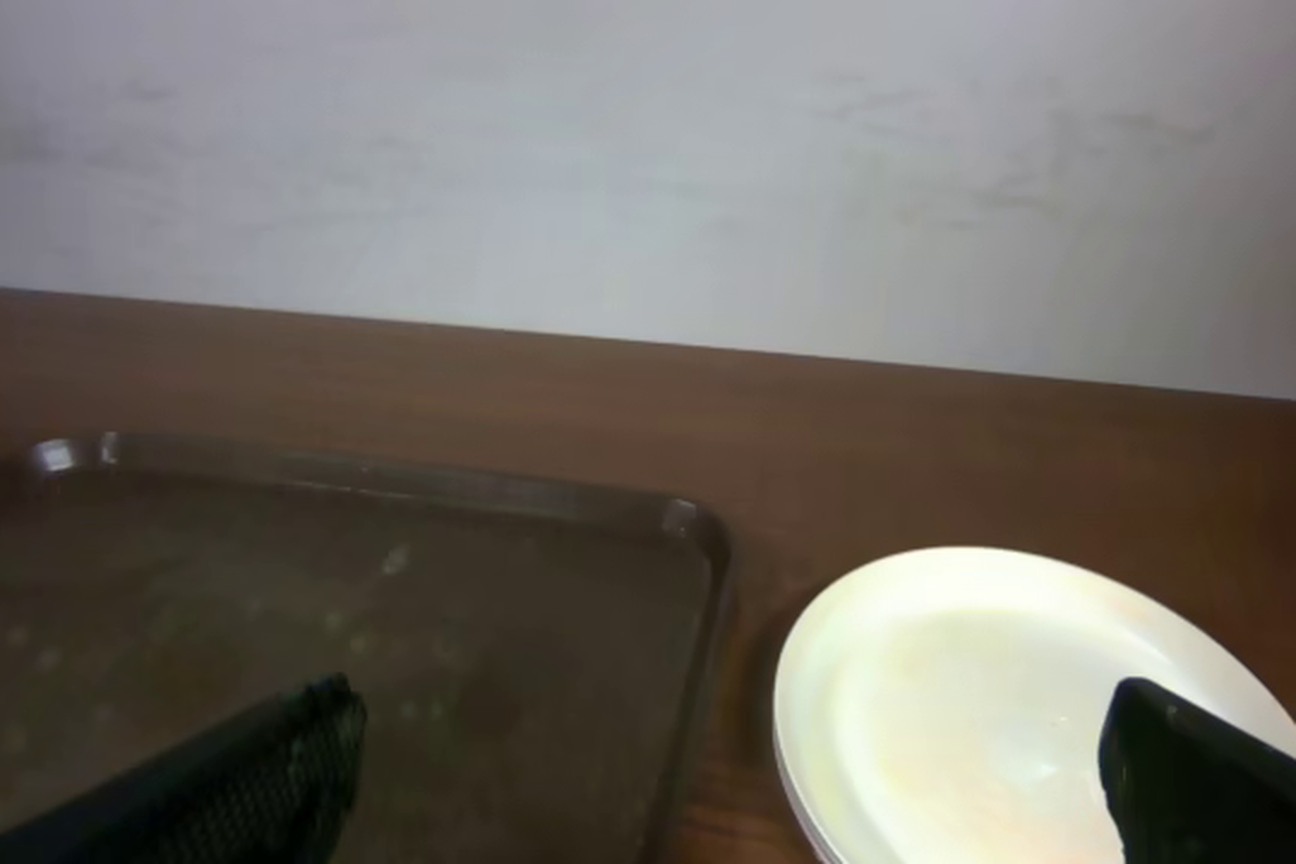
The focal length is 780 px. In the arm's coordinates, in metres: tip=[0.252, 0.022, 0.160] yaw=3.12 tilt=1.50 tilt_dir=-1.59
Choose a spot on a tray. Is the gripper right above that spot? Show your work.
Tray: pixel (202, 572)
Where the gripper would land: below the image
Offset right in the image ≈ -0.246 m
Offset up in the image ≈ 0.220 m
Image right, in the arm's axes = (cos(yaw), sin(yaw)) = (cos(3.12), sin(3.12)) = (-1.000, 0.022)
Image up, in the arm's axes = (-sin(yaw), cos(yaw)) = (-0.022, -1.000)
Move = offset right × image right + offset up × image up = -0.246 × (-1.000, 0.022) + 0.220 × (-0.022, -1.000) = (0.241, -0.225) m
Target = tip + move = (0.252, 0.022) + (0.241, -0.225) = (0.493, -0.203) m
Length of the move = √(0.241² + (-0.225)²) = 0.330 m
Lined up (within 0.02 m)? 0.330 ≥ 0.02, so no
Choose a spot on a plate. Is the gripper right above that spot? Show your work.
Plate: pixel (961, 651)
Where the gripper would land: below the image
Offset right in the image ≈ 0.103 m
Offset up in the image ≈ 0.178 m
Image right, in the arm's axes = (cos(yaw), sin(yaw)) = (cos(3.12), sin(3.12)) = (-1.000, 0.022)
Image up, in the arm's axes = (-sin(yaw), cos(yaw)) = (-0.022, -1.000)
Move = offset right × image right + offset up × image up = 0.103 × (-1.000, 0.022) + 0.178 × (-0.022, -1.000) = (-0.107, -0.176) m
Target = tip + move = (0.252, 0.022) + (-0.107, -0.176) = (0.145, -0.154) m
Length of the move = √((-0.107)² + (-0.176)²) = 0.206 m
Lined up (within 0.02 m)? 0.206 ≥ 0.02, so no
